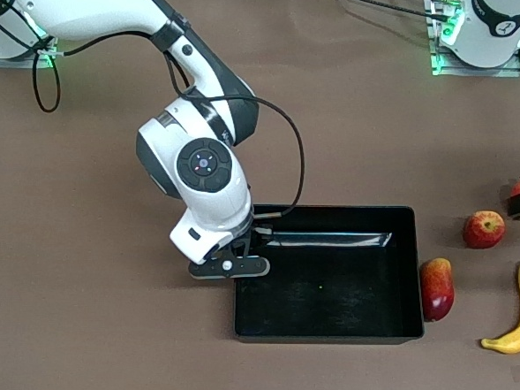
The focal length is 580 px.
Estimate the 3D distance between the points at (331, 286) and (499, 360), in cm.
32.9
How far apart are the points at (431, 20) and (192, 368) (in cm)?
93.2
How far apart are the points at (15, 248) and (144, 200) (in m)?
0.27
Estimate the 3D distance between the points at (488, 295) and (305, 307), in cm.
34.7
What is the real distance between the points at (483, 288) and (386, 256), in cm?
19.0
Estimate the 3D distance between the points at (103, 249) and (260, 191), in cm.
33.1
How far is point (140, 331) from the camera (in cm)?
107.0
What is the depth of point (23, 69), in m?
1.25
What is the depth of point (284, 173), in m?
1.18
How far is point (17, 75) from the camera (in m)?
1.25
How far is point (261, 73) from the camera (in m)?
1.24
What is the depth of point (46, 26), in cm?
69.7
